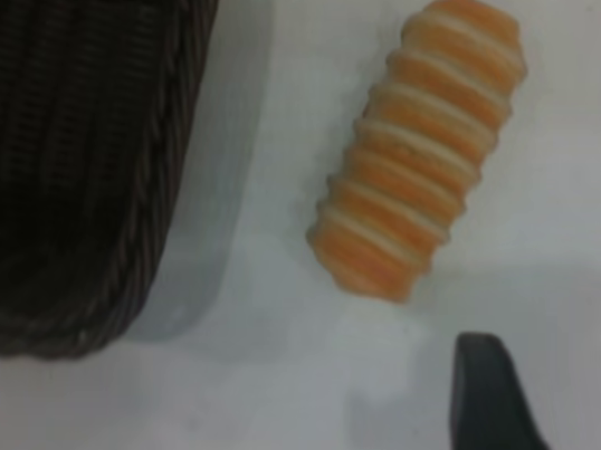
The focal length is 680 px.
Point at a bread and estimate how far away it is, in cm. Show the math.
Position in the image: (432, 121)
Endpoints: (352, 291), (485, 5)
Apparent size = sqrt((485 - 352)**2 + (291 - 5)**2) = 315 px
Real size ~ 14.4 cm
Distance = focal length * real size / apparent size = 680 * 14.4 / 315 = 31.1 cm
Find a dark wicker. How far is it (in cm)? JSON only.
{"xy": [92, 28], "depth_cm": 35.0}
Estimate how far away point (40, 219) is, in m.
0.339
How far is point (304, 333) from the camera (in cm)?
32.8
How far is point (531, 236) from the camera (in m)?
0.328
